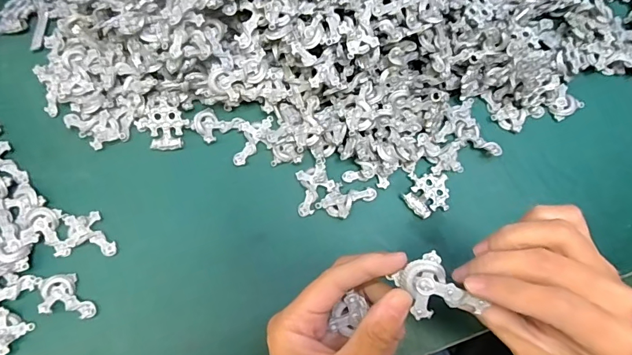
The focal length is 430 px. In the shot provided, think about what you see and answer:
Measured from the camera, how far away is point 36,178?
369 millimetres

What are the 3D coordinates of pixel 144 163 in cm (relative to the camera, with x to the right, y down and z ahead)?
(-14.8, -1.2, 37.5)

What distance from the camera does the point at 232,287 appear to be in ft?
1.176

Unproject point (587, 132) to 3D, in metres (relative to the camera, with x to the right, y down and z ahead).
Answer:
(0.249, -0.041, 0.398)

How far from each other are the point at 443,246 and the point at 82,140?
1.067ft

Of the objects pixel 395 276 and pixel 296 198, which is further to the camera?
pixel 296 198

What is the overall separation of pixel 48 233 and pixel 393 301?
0.952ft

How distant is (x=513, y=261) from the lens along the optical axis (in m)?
0.212

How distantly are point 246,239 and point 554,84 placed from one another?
30.3cm

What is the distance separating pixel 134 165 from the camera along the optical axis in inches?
14.76

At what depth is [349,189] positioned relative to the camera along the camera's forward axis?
374 millimetres

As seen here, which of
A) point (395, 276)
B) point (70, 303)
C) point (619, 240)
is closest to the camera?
point (395, 276)

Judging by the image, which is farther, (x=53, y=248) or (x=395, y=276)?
(x=53, y=248)

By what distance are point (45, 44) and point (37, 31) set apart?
17 mm

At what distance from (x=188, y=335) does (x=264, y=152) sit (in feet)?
0.531

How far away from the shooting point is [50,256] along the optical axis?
1.151 ft

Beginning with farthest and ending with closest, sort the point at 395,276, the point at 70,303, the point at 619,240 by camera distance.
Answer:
the point at 619,240, the point at 70,303, the point at 395,276

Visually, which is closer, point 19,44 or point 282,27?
point 282,27

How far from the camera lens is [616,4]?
44.1 cm

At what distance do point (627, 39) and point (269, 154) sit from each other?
34.9 cm

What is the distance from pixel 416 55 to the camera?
1.242ft

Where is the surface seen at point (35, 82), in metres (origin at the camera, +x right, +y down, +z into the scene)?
(-0.255, -0.087, 0.395)

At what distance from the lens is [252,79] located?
36.4 cm
